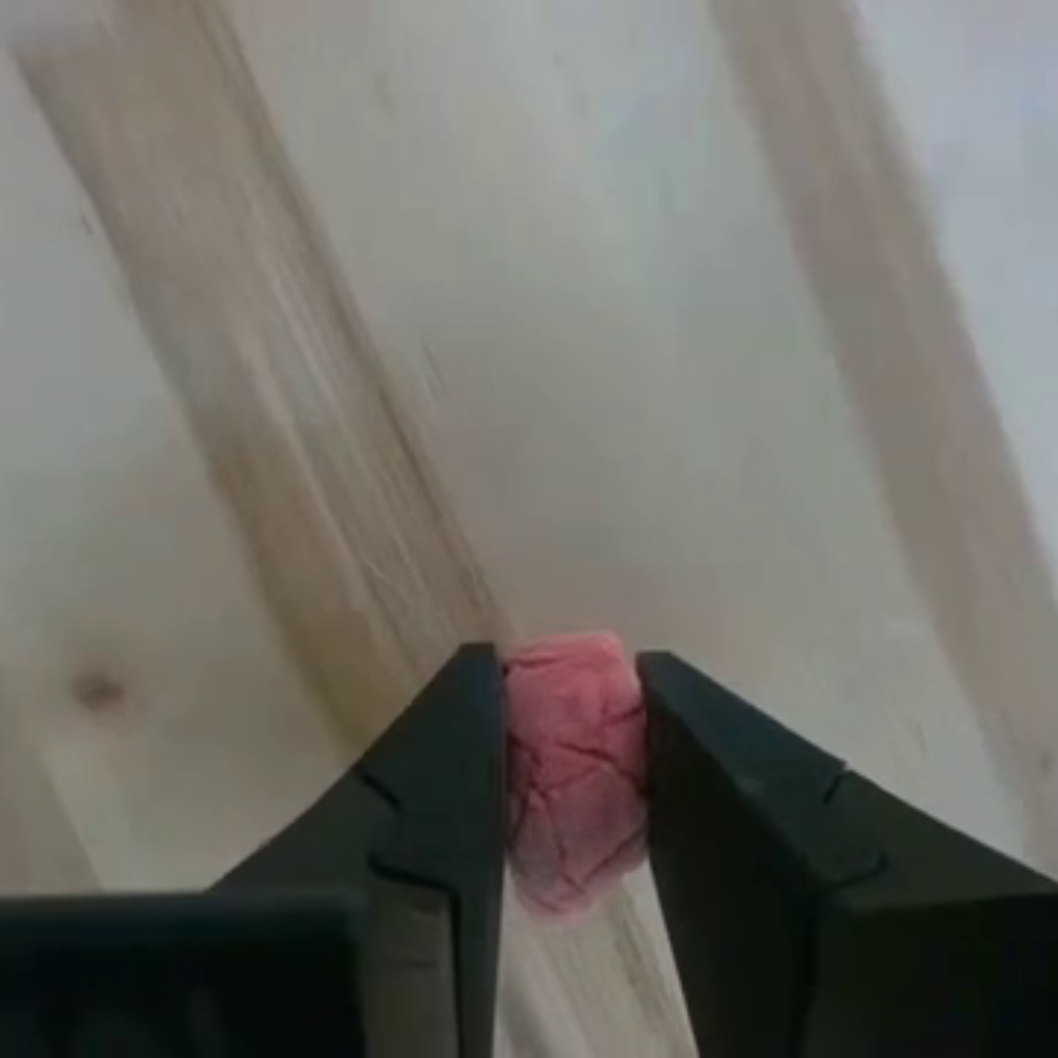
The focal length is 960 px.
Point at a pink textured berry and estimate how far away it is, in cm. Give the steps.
Pixel: (571, 809)
Opposite edges: (572, 635), (581, 908)
Size in pixels = √((581 − 572)² + (908 − 635)²) = 273 px
Actual size ≈ 2.9 cm
Distance = focal length × actual size ÷ size in pixels = 960 × 2.9 ÷ 273 = 10.2 cm
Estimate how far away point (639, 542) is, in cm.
12.5
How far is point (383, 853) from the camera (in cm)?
6.3
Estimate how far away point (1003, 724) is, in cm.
13.3
